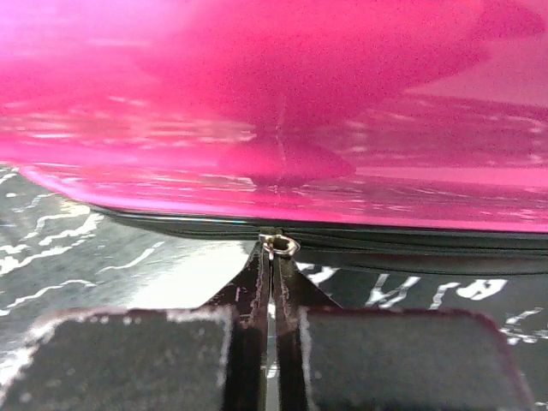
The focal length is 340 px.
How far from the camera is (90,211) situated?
25.7 centimetres

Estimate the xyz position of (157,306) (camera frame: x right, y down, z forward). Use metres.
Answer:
(-0.089, 0.072, 0.248)

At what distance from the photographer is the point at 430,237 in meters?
0.236

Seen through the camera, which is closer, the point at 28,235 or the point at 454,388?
the point at 454,388

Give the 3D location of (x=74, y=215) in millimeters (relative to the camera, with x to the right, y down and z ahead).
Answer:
(-157, 5, 257)

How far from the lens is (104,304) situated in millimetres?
249

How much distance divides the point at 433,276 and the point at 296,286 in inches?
7.38

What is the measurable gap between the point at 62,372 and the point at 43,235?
0.277m

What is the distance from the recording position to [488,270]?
244mm

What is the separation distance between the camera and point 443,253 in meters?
0.241

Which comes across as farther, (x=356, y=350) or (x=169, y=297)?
(x=169, y=297)

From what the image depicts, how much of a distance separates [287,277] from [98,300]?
208 millimetres

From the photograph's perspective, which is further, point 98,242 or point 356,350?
point 98,242

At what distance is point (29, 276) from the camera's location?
0.830 ft

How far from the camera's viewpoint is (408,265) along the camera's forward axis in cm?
24.4

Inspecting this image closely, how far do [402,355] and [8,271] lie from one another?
0.314m

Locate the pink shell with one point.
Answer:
[274, 103]

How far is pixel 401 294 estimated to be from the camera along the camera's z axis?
244 mm
